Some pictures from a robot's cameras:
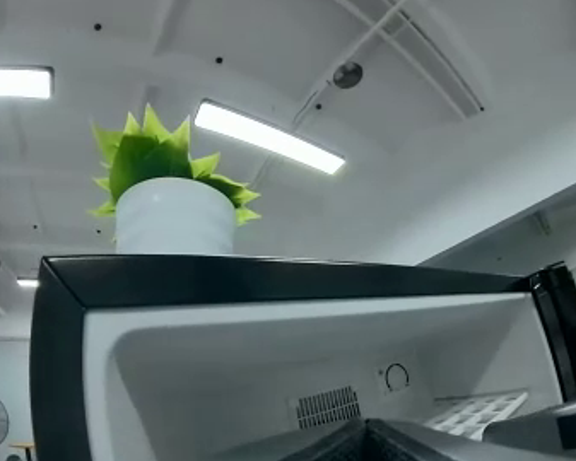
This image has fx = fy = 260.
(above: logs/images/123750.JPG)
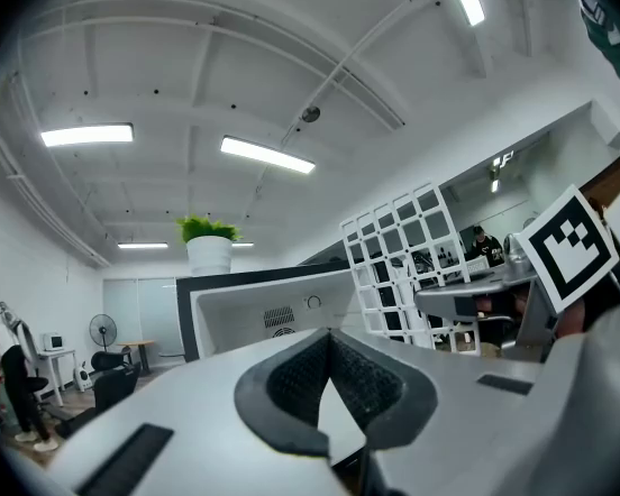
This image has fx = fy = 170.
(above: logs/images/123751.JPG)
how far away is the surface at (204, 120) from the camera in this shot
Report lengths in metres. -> Estimated at 1.90 m.
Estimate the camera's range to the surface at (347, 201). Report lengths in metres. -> 3.39 m from the camera.
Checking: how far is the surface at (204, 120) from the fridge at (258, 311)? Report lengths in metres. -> The distance is about 2.82 m.
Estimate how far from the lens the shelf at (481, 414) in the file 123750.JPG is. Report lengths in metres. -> That's 0.17 m.
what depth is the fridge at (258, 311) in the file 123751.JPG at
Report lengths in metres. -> Maybe 0.46 m.
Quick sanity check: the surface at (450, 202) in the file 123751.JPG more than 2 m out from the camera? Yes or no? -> Yes.
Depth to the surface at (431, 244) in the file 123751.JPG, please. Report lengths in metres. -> It's roughly 0.16 m from the lens.
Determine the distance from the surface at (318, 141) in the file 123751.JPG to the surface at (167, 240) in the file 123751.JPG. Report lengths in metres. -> ~5.10 m
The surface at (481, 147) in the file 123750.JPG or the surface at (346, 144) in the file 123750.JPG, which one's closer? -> It's the surface at (481, 147) in the file 123750.JPG.
